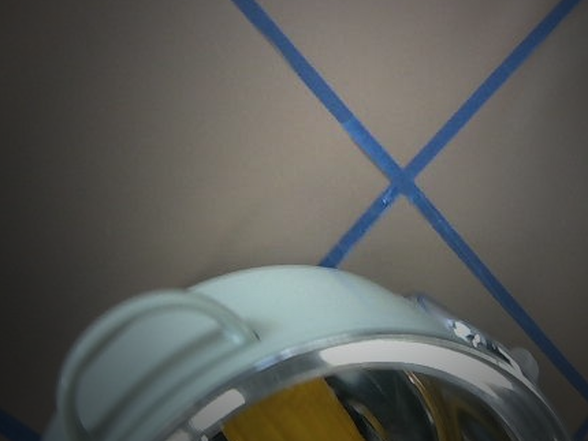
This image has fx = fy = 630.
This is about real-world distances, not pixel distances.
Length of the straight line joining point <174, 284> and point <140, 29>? about 13 cm
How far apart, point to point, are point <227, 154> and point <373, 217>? about 9 cm
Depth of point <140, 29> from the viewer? about 32 cm
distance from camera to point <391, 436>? about 33 cm
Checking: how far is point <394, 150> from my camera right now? about 37 cm
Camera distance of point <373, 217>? about 37 cm
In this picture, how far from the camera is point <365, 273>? about 38 cm
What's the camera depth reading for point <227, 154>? about 34 cm
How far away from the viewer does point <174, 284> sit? about 34 cm
